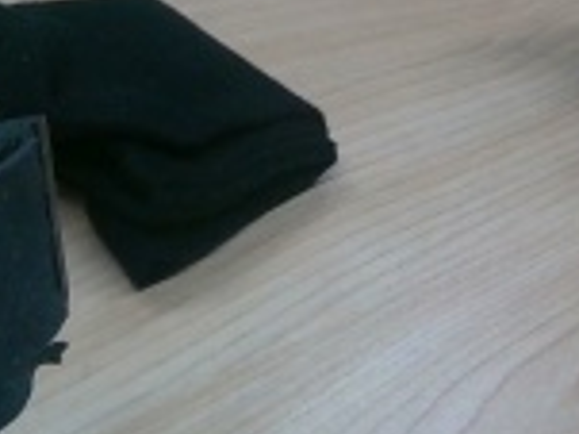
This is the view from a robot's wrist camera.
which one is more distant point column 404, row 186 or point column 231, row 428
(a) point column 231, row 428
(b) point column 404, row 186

b

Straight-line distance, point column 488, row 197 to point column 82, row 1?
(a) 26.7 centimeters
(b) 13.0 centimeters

b

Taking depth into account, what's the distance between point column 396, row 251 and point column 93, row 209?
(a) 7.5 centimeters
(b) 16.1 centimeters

a

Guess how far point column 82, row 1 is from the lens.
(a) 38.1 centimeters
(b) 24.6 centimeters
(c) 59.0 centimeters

b

